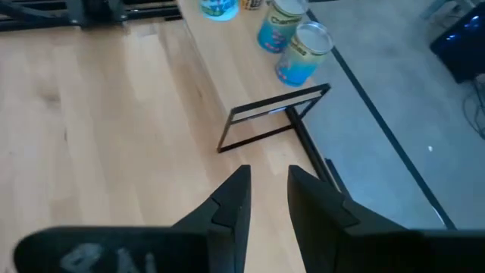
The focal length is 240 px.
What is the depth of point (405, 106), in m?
2.027
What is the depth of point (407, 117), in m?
1.976
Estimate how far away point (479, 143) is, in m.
2.054
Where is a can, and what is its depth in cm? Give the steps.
Pixel: (304, 55)
Edge pixels: (289, 44), (318, 64)
Size in pixels = sqrt((318 - 289)**2 + (64 - 44)**2) = 35 px
Actual size ~ 6.0 cm
Distance = focal length * actual size / size in pixels = 240 * 6.0 / 35 = 41.1 cm
